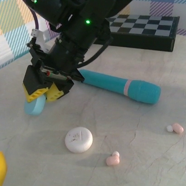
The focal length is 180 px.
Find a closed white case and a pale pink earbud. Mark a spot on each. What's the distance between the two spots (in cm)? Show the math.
Closed white case: pixel (78, 139), depth ~ 31.2 cm
Pale pink earbud: pixel (113, 159), depth ~ 29.0 cm
Gap across the image ~ 6.4 cm
Depth gap = 31.2 - 29.0 = 2.2 cm
Distance = sqrt(gap across the image**2 + depth gap**2) = sqrt(6.4**2 + 2.2**2) = 6.8 cm
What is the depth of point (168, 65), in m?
0.483
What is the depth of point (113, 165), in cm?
29.2
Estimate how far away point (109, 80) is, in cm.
41.0
